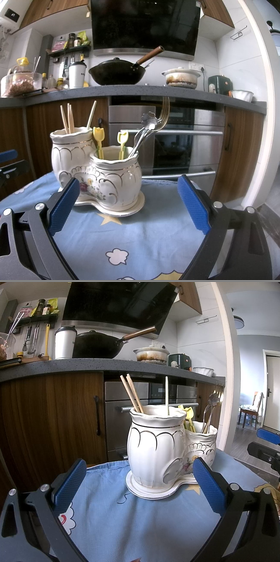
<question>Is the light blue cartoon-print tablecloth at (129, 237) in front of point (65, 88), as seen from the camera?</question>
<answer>Yes</answer>
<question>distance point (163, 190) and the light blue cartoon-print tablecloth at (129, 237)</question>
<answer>14.5 centimetres</answer>
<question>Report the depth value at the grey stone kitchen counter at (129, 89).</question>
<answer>51.1 centimetres</answer>
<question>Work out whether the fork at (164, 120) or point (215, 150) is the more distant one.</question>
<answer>Point (215, 150)</answer>
